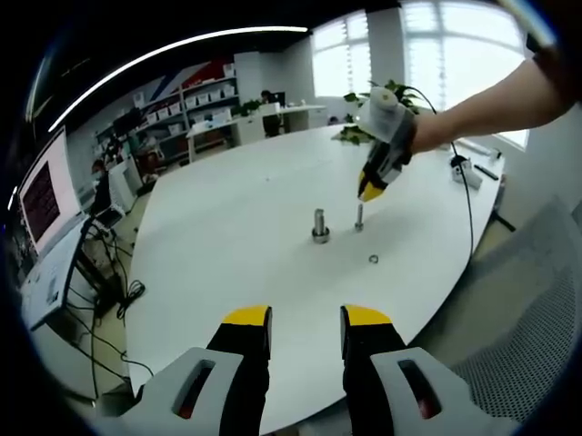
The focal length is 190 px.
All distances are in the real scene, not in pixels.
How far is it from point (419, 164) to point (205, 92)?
547.1cm

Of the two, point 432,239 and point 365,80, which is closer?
point 432,239

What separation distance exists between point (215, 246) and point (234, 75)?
217.65 inches

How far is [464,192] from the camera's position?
493 millimetres

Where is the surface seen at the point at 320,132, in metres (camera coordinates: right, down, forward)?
(0.118, -0.592, 1.169)

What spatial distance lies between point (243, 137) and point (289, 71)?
323.2cm

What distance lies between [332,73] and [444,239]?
414.6cm

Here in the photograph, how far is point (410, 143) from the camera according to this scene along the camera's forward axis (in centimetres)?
23.9

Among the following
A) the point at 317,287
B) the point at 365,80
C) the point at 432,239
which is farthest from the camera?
the point at 365,80

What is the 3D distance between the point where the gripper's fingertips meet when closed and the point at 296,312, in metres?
0.164

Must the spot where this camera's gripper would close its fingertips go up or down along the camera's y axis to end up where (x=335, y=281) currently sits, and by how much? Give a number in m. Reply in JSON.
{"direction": "down", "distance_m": 0.047}

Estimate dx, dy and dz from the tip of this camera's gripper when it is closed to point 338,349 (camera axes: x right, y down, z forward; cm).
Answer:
(5.1, 11.9, 8.9)

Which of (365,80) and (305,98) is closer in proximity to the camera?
(365,80)

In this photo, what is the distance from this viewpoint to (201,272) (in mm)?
337

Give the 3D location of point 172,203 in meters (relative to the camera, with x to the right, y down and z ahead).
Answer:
(-0.477, -0.070, 0.587)

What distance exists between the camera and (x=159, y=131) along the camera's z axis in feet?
12.011

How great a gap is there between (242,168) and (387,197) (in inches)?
22.40

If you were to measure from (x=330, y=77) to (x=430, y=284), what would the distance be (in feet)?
14.034

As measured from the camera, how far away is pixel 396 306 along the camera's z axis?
25.1 cm

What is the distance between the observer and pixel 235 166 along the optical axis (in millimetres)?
778

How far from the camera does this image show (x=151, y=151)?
332.0cm

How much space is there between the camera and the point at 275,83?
4412 millimetres

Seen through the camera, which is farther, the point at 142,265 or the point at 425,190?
the point at 425,190

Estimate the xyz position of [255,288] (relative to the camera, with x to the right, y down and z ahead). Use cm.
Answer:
(-8.0, 11.2, 30.4)

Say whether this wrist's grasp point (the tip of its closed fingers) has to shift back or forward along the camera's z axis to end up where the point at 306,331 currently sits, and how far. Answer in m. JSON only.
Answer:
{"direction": "forward", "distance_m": 0.116}

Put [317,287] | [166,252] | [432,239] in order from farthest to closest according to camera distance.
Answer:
[166,252], [432,239], [317,287]

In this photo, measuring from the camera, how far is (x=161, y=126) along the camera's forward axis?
3632 mm
